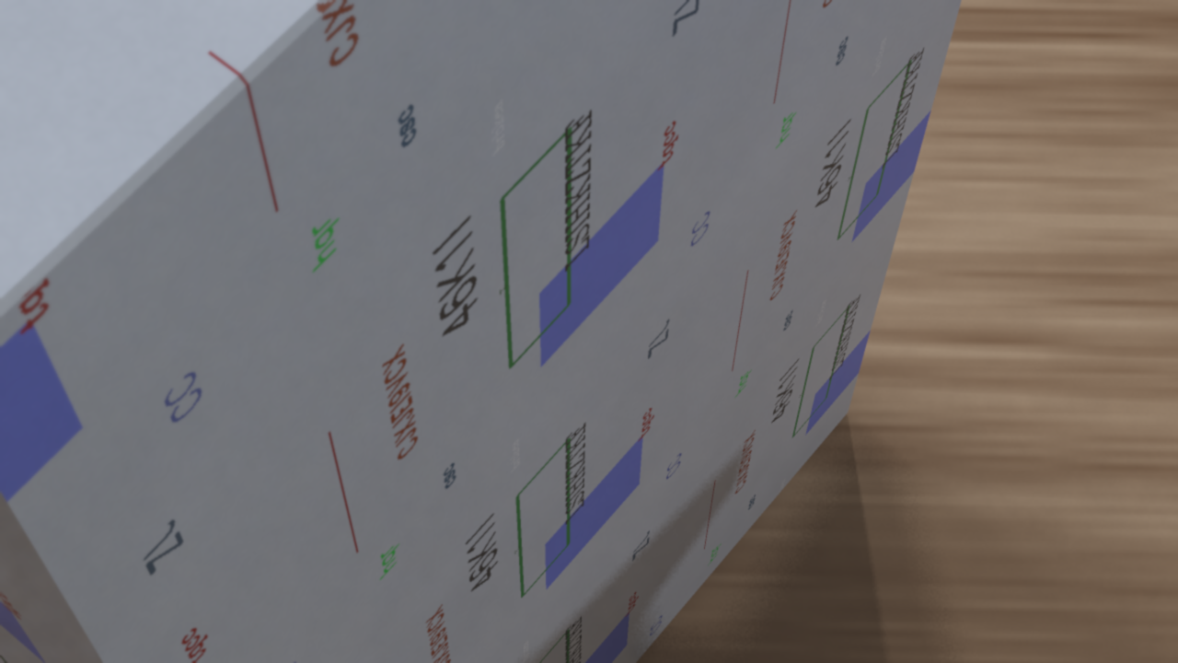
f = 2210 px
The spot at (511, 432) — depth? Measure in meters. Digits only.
0.310
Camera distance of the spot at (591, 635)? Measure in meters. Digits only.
0.436
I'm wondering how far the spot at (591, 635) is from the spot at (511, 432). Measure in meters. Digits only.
0.135
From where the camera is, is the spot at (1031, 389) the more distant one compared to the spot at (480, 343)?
Yes.
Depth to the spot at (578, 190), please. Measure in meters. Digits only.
0.272
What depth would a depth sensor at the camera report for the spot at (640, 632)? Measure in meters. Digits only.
0.475
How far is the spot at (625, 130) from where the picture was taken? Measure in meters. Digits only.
0.272
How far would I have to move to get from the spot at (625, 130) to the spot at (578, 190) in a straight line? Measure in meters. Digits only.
0.009
